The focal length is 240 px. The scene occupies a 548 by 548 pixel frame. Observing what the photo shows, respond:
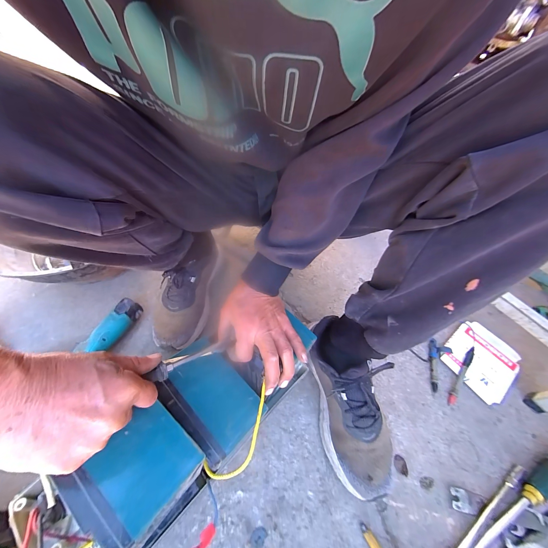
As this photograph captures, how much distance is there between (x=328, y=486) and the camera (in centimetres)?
38.5

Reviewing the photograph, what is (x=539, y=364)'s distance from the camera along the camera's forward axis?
1.748 ft

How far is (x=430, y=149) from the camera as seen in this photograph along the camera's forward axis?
22.8 centimetres

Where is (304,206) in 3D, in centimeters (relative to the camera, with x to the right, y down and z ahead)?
(3.9, -8.5, 30.4)

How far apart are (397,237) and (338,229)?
0.072 m

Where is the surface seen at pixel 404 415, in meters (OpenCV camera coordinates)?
(0.244, 0.266, 0.454)

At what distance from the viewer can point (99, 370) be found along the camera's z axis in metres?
0.205

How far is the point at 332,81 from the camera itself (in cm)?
18.2

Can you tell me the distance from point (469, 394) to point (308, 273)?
0.409 metres

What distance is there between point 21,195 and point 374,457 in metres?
0.509

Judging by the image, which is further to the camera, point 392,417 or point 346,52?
point 392,417

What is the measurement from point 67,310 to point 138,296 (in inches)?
5.89

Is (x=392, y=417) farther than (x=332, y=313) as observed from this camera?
No

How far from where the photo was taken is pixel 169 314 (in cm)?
48.7

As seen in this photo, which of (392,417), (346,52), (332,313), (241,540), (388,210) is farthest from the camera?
(332,313)

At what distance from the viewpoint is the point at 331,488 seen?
38.4 centimetres

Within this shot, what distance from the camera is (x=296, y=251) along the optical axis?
0.323 metres

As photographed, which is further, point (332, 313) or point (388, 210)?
point (332, 313)

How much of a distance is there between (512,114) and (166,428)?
1.355 feet

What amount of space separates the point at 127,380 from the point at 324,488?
0.365 meters

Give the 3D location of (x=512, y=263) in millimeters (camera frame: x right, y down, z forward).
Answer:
(208, -9, 211)

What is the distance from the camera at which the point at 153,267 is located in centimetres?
37.8

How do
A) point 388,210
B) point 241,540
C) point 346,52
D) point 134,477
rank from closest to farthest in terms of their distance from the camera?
1. point 346,52
2. point 134,477
3. point 388,210
4. point 241,540
